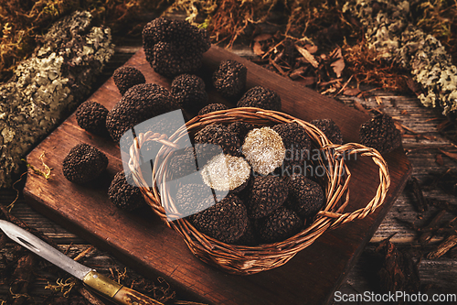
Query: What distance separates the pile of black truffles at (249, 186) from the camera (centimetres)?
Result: Its depth is about 39.7 centimetres.
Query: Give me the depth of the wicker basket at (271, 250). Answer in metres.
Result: It's about 0.361 metres away.
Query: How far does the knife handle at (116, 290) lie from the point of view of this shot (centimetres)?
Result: It's 40.6 centimetres away.
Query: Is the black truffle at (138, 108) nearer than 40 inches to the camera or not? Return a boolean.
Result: True
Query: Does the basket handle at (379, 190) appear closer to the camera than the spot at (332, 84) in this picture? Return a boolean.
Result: True
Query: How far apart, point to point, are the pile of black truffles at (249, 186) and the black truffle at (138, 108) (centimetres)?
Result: Approximately 13.5 centimetres.
